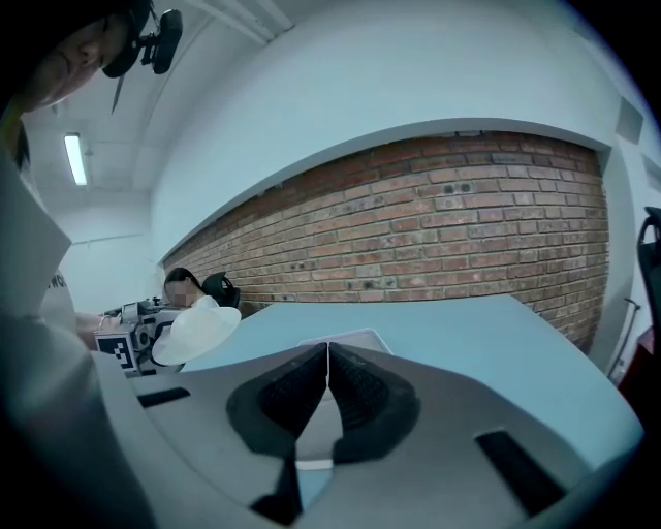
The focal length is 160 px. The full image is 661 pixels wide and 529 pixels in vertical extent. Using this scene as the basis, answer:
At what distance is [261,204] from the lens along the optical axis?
2.885ft

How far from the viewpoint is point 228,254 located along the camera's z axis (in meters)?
1.112

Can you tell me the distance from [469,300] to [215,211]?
58.48 inches

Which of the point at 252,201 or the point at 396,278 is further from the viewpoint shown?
the point at 252,201

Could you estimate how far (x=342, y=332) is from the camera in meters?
0.506

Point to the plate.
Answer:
(195, 331)

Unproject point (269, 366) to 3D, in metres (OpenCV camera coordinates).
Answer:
(-0.033, 0.054, 0.070)

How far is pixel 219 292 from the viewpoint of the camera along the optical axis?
0.859 m

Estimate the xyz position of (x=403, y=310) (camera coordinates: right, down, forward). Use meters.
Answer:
(0.281, 0.181, 0.564)

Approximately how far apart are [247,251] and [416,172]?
3.537ft

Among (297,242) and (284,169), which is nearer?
(284,169)

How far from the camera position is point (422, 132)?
0.437m

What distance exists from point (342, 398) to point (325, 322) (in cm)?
52.9

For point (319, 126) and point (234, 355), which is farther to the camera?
point (319, 126)

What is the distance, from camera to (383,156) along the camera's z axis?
0.570 meters

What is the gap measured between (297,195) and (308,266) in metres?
0.375

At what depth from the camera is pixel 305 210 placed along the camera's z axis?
767mm

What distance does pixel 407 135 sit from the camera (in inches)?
18.33
